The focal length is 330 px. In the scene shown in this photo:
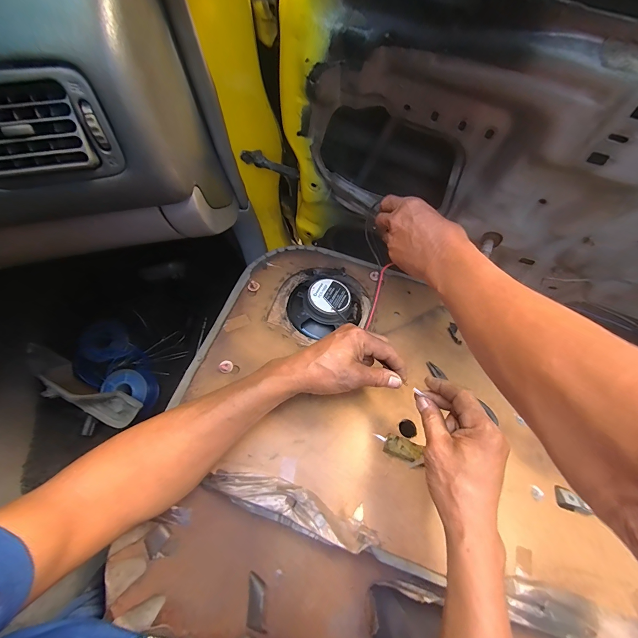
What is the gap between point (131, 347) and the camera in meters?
0.731

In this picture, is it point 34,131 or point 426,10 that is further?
point 426,10

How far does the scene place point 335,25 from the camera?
0.290m

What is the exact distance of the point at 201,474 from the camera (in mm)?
333

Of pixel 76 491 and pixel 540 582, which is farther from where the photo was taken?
pixel 540 582

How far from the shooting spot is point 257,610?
0.338 m

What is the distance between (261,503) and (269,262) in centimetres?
35.1

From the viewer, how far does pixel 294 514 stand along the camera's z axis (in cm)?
36.0

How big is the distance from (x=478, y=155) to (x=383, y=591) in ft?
1.674

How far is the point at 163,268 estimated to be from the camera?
2.567ft

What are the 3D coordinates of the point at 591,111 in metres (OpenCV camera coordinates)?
(0.218, -0.166, 0.261)

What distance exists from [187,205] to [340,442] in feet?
1.047

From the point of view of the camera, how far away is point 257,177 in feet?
1.844

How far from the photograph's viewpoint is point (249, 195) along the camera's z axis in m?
0.580

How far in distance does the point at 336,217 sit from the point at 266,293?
17.0 centimetres

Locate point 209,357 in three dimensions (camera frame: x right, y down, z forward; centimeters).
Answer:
(-15.1, 5.3, 44.6)

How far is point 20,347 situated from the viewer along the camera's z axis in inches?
27.24

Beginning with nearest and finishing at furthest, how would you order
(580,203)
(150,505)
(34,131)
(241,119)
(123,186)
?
(34,131)
(123,186)
(150,505)
(580,203)
(241,119)

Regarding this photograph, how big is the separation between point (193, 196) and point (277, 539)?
1.271 feet

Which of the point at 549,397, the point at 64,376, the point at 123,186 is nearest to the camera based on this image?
the point at 549,397

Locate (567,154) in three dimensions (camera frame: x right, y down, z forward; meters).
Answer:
(0.222, -0.147, 0.291)

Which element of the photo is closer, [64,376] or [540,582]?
[540,582]

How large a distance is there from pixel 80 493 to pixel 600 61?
53.1 cm
